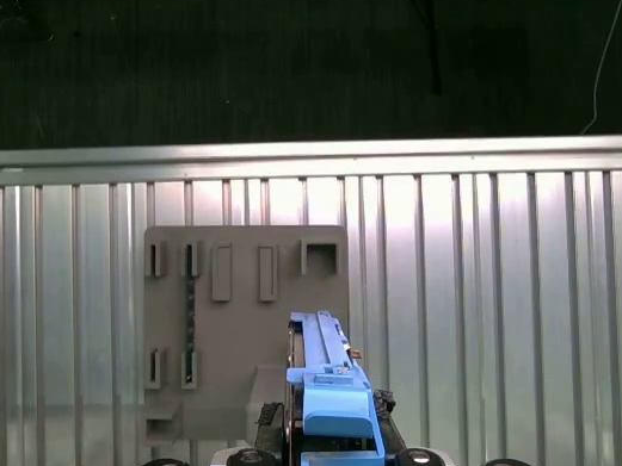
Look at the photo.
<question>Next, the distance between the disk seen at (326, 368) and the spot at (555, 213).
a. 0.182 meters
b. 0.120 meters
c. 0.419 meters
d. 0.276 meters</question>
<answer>c.</answer>
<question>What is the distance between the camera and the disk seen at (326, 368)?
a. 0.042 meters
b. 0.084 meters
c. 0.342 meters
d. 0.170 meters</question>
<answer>d.</answer>
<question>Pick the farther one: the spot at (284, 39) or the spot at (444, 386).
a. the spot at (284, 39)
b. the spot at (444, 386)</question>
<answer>a.</answer>
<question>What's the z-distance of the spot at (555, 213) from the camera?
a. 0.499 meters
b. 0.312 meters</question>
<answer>a.</answer>
